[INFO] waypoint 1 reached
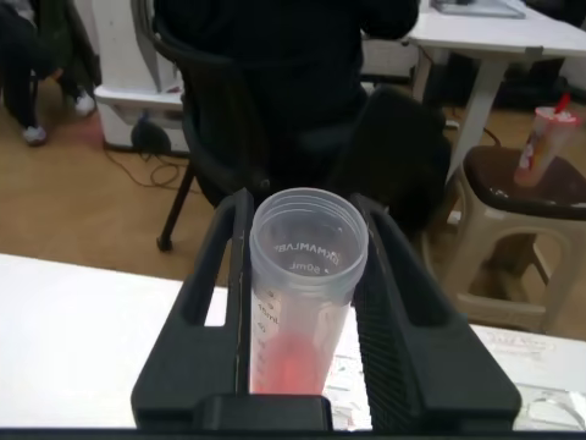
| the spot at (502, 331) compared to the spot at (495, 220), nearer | spot at (502, 331) |
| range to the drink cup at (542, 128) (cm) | 93.1 |
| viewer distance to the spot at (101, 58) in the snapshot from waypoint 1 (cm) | 174.7 |
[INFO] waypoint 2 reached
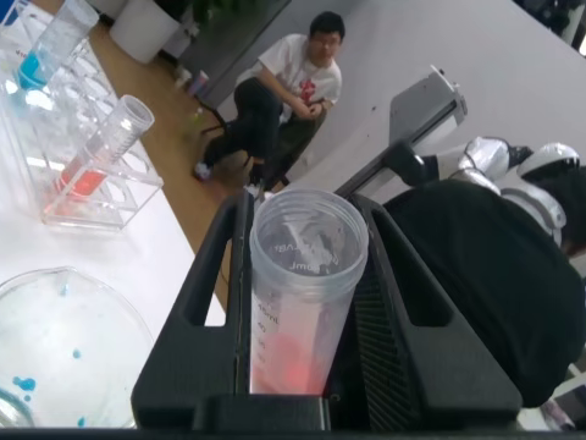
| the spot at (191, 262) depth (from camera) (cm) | 44.4 |
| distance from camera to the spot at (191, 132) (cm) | 268.4 |
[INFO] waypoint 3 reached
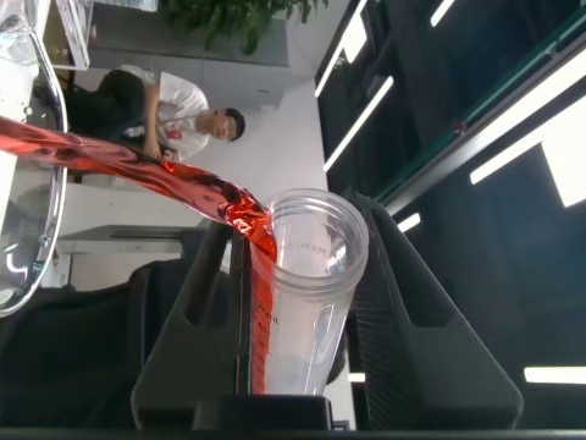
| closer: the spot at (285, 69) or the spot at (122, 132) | spot at (122, 132) |
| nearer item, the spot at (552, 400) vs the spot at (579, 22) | spot at (579, 22) |
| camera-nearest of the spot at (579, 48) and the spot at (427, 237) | spot at (579, 48) |
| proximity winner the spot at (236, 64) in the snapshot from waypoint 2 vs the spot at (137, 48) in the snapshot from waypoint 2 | spot at (137, 48) in the snapshot from waypoint 2 |
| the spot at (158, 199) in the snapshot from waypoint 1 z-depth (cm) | 165.9 |
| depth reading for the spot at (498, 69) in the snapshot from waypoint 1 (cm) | 129.1 |
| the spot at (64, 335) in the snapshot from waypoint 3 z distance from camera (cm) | 74.6 |
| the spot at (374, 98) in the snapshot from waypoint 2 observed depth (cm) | 324.7 |
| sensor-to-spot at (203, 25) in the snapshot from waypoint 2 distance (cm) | 278.6 |
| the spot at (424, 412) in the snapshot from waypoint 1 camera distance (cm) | 7.1 |
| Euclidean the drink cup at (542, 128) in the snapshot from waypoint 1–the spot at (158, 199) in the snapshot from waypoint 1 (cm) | 136.0 |
